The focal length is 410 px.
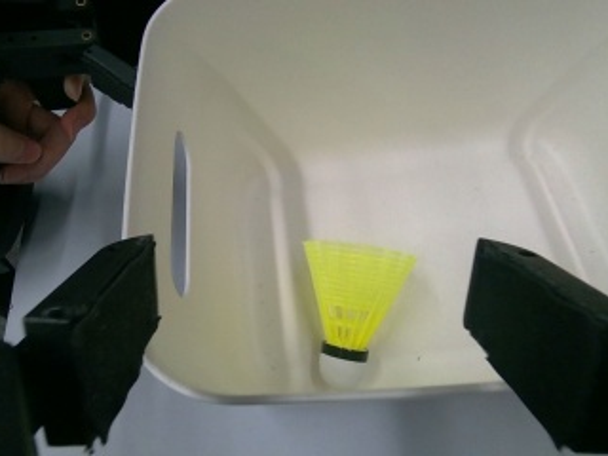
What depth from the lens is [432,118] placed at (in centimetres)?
29.4

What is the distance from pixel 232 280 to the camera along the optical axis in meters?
0.243

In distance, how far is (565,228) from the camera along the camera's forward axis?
0.282 metres

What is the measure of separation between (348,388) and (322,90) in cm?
17.6

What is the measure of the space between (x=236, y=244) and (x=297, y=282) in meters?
0.047

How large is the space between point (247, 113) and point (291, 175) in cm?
6.4

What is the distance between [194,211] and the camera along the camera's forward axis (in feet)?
0.675

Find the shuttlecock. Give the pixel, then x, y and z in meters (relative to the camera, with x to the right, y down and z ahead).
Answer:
(356, 295), at (0.030, 0.039, 0.242)

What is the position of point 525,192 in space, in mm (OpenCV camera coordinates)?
(151, -24, 295)

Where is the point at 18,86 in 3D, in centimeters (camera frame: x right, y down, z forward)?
(-16.7, -8.3, 22.6)

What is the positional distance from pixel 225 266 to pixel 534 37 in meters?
0.224

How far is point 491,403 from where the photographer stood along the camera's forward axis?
0.788 ft

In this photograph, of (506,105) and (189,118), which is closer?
(189,118)

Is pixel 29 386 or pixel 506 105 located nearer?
pixel 29 386

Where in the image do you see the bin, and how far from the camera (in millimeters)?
[399,57], 249 millimeters

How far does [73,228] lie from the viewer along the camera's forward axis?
29.7cm

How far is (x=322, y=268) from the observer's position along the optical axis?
9.84 inches

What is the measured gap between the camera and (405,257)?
25.3cm

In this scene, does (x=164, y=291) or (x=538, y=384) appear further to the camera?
(x=164, y=291)
